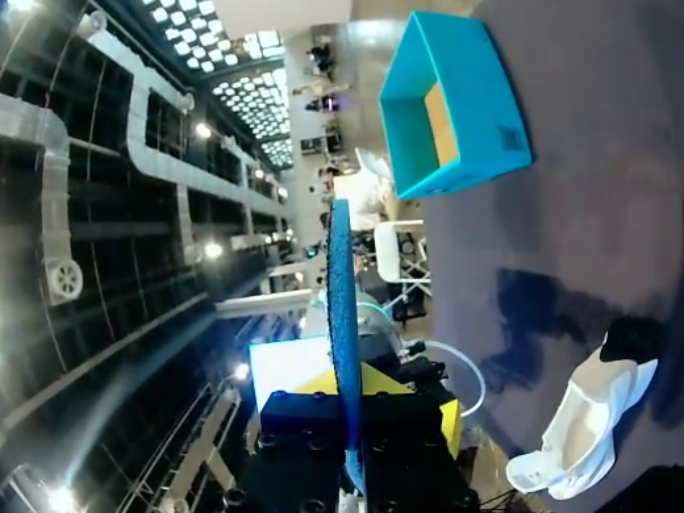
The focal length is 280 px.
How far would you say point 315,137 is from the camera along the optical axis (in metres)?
7.191

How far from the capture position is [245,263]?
753.3cm

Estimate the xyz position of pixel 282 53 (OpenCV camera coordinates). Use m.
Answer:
(-1.566, -5.149, 5.527)

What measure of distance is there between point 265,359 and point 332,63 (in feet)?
23.190

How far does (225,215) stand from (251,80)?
152.55 inches

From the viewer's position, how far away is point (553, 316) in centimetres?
34.3

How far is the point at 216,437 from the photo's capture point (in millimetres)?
4840

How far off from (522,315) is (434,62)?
0.461m

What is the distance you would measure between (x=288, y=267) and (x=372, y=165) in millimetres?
5631

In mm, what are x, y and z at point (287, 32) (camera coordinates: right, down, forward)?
(-1337, -5258, 4829)

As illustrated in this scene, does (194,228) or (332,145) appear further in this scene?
(332,145)

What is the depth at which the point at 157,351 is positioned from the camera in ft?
13.950

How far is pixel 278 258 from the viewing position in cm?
766.5

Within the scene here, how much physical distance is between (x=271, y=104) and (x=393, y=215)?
6617mm

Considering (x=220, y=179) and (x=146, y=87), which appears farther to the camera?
(x=220, y=179)

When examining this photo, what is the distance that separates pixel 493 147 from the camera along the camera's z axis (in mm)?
335

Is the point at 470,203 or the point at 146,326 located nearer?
the point at 470,203

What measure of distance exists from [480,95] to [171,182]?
6.527 metres

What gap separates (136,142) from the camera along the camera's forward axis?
404.1 centimetres

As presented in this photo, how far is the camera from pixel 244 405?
6.038 m

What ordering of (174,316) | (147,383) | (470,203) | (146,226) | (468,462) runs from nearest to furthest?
(470,203)
(468,462)
(147,383)
(146,226)
(174,316)

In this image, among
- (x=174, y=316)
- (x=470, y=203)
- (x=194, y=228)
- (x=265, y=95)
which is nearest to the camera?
(x=470, y=203)

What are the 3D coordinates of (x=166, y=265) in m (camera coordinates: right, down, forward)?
(-3.737, 0.159, 5.045)
